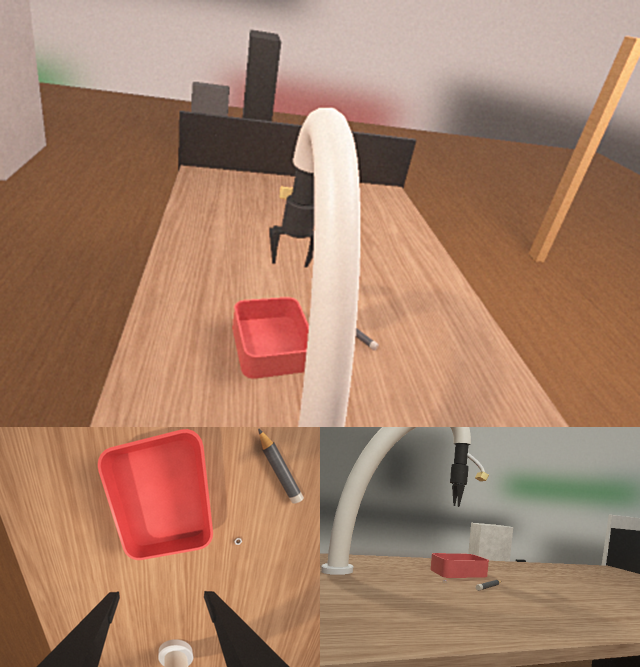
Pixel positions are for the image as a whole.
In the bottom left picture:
(1) What's the depth of the bin at pixel x=158, y=494 in this frame?
Solution: 325 millimetres
(2) What's the z-distance of the nut at pixel x=238, y=543 from the camera?
Solution: 354 millimetres
(3) Checking: how far is the marker at pixel x=280, y=468 from my camera right now?
Solution: 288 millimetres
(4) Distance from camera: which is greater, the point at x=268, y=637 or the point at x=225, y=467?
Solution: the point at x=268, y=637
(5) How far away from the viewer does the point at x=214, y=495 sit?
Solution: 325 millimetres
(6) Estimate how far the point at x=310, y=480 lies from the nut at pixel x=238, y=543 in the physical scene.
Solution: 158 millimetres
